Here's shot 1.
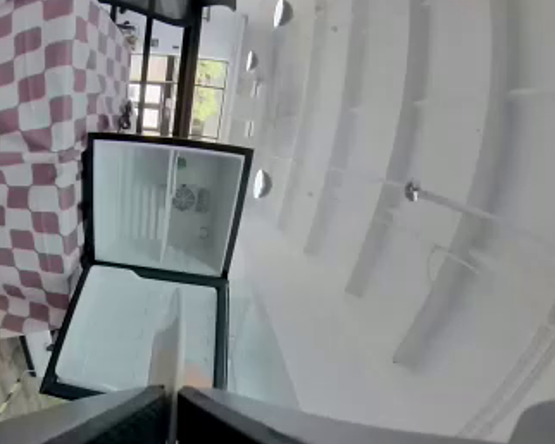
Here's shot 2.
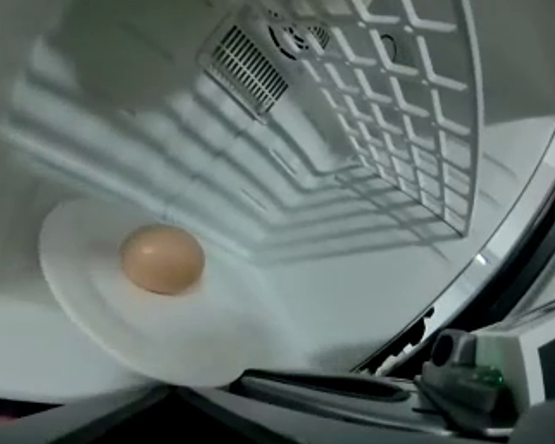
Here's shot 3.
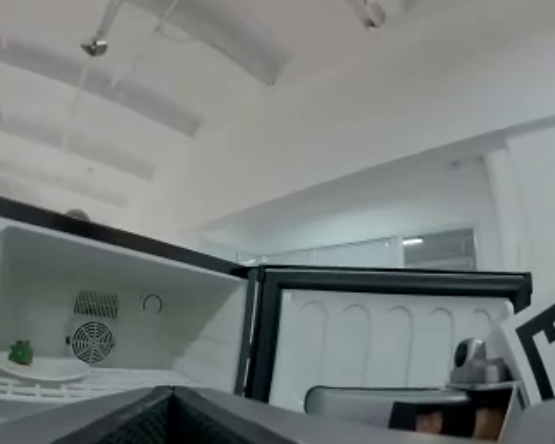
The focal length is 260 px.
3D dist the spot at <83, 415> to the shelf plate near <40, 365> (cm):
36.4
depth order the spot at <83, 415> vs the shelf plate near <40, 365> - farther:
shelf plate near <40, 365>
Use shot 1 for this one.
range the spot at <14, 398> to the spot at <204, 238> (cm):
191.9
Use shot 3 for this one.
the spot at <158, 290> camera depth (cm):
47.5
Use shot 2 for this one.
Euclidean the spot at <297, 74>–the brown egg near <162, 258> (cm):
24.4
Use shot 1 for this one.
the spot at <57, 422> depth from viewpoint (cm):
4.2
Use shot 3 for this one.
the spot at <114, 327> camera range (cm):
39.8
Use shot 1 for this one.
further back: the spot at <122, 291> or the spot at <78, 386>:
spot at <122, 291>
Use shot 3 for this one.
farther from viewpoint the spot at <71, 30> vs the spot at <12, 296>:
spot at <71, 30>
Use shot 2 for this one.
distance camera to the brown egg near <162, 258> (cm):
12.7
